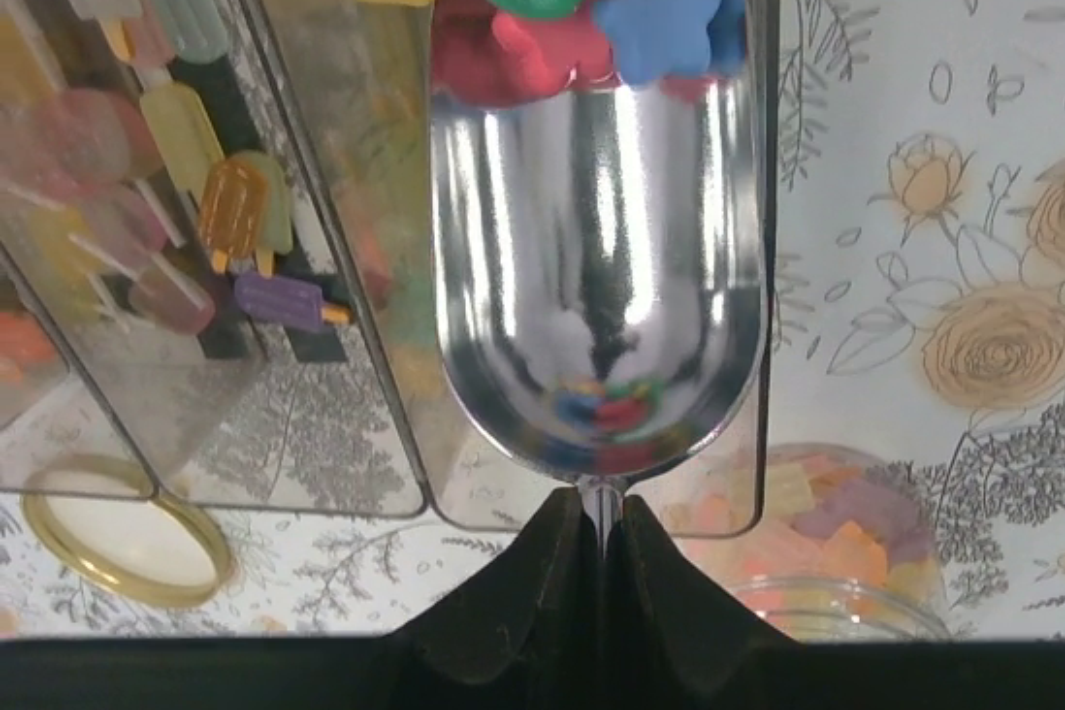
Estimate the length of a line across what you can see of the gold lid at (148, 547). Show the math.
Physical size ~ 8.7 cm
Edges: (40, 473), (214, 593)
Size in the image = sqrt((214 - 40)**2 + (593 - 473)**2) = 211 px
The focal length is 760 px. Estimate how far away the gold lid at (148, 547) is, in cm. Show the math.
Depth = focal length * physical size / size in the image = 760 * 8.7 / 211 = 31.3 cm
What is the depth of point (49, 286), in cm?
24.4
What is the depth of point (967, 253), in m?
0.186
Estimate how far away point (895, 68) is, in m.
0.162
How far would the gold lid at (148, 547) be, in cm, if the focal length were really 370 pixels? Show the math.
Depth = focal length * physical size / size in the image = 370 * 8.7 / 211 = 15.3 cm
